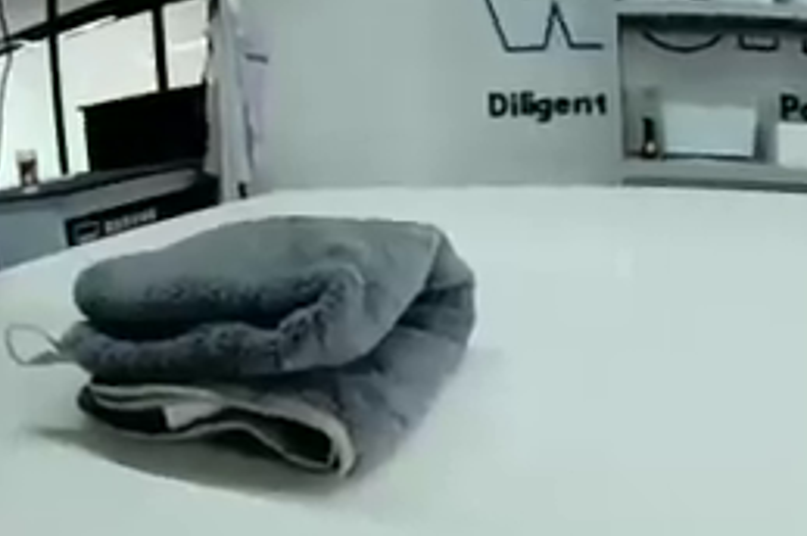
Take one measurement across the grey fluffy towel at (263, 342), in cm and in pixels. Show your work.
True span ≈ 19.9 cm
Endpoints: (70, 332), (462, 353)
Span in pixels = √((462 − 70)² + (353 − 332)²) = 393 px
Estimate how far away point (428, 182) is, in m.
2.951
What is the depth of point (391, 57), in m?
2.745
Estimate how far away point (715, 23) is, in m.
2.254
